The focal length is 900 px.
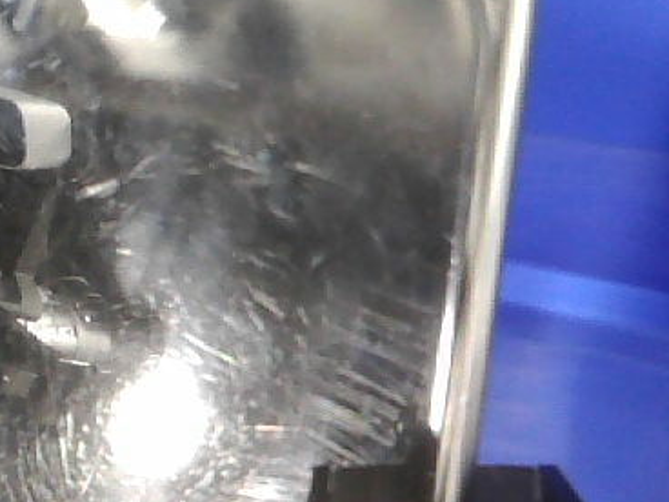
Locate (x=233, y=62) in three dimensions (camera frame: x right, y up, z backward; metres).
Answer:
(-0.018, 0.033, -0.162)

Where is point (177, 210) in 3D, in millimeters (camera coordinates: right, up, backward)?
(-29, 7, -169)

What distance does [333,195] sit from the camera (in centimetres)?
15.5

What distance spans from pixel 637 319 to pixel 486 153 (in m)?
0.14

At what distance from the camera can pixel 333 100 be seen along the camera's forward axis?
15.5cm

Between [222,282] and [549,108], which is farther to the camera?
[549,108]

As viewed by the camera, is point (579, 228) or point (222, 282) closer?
point (222, 282)

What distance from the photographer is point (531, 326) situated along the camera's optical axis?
0.915 ft

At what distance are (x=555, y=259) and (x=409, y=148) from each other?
393 mm

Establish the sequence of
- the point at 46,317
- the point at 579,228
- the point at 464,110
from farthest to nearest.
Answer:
the point at 579,228 > the point at 46,317 > the point at 464,110

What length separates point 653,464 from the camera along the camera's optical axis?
11.69 inches

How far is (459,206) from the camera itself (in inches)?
5.73

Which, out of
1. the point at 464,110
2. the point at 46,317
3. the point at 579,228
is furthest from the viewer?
the point at 579,228

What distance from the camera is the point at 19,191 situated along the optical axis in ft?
0.61

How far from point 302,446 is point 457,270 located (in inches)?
1.58

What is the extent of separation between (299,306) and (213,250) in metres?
0.02

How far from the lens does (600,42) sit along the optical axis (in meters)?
0.53

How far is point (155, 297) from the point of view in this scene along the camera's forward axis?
0.17m

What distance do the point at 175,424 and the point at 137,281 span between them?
28 millimetres

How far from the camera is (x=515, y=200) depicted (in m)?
0.55

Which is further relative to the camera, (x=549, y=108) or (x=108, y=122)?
(x=549, y=108)

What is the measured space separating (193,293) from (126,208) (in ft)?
0.08

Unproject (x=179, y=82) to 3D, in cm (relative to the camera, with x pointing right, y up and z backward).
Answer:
(-2.8, 3.0, -16.8)
